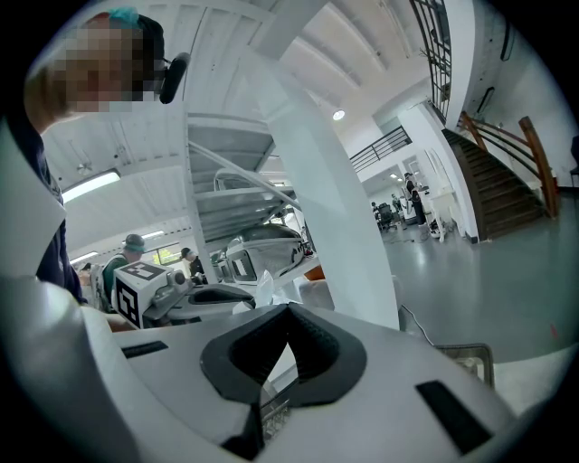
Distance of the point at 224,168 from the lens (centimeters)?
Maybe 65.6 centimeters.
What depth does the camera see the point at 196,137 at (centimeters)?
54.9 centimeters.
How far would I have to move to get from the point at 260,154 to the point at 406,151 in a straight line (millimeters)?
The distance is about 5359 millimeters.
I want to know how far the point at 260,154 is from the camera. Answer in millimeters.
It's roughly 923 millimeters from the lens.
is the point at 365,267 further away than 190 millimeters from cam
Yes.
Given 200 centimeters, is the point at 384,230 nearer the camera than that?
No.
